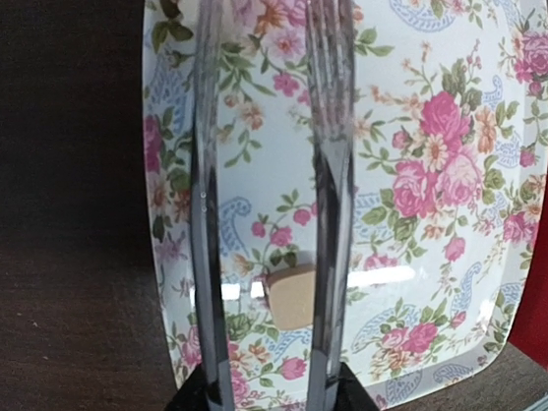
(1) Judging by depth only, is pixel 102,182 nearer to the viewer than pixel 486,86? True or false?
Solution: true
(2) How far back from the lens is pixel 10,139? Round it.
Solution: That's 10 centimetres.
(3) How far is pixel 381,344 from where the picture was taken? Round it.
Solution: Roughly 16 centimetres.
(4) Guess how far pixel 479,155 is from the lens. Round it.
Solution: It's roughly 15 centimetres from the lens.
